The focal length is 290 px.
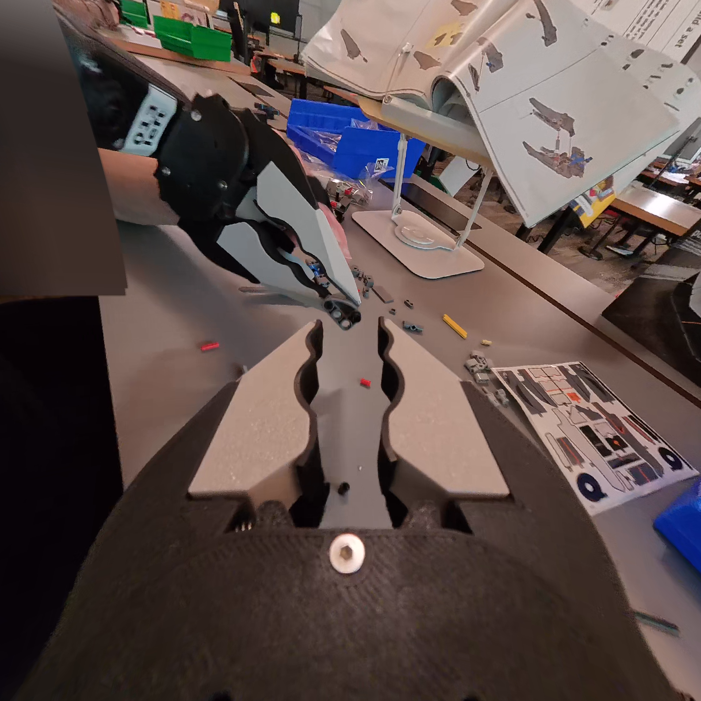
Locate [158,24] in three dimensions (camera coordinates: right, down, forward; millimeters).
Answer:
(-895, -1517, 1370)

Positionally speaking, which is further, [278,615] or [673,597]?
[673,597]

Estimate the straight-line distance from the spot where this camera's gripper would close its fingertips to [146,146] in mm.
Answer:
167

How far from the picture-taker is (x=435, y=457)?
0.230ft

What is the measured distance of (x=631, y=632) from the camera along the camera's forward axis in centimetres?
4.5

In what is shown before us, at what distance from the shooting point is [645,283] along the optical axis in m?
0.432

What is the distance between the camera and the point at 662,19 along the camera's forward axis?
33.9 centimetres

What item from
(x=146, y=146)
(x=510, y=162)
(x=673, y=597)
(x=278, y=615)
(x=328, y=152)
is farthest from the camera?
(x=328, y=152)

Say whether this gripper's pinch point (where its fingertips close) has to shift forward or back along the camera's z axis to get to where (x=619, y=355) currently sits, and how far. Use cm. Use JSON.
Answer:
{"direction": "forward", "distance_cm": 26.3}

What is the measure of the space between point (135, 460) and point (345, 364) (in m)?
0.182

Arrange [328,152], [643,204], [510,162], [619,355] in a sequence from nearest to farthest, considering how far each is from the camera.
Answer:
[510,162] → [619,355] → [328,152] → [643,204]

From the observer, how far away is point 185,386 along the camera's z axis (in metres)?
0.246

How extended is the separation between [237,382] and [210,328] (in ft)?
0.752

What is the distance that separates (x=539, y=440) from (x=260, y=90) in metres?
1.738

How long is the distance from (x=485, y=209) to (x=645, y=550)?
3.809 meters

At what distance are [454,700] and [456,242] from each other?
56.2 centimetres

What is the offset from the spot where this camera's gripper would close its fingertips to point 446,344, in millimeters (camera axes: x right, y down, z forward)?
(115, 8, 201)

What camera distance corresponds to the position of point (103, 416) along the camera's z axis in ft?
1.050

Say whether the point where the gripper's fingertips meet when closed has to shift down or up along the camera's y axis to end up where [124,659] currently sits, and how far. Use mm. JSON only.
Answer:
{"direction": "down", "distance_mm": 56}

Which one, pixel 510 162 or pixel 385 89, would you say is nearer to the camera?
pixel 510 162

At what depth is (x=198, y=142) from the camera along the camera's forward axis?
0.606 ft

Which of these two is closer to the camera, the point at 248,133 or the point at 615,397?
the point at 248,133

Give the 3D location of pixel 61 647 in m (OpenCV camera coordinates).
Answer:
(-0.042, 0.043, 0.043)

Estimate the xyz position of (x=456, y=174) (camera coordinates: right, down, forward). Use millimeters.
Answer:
(924, -1539, 2570)

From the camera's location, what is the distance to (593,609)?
4.7 cm

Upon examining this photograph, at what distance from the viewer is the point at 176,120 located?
18.4 centimetres

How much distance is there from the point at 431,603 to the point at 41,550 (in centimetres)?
37.6
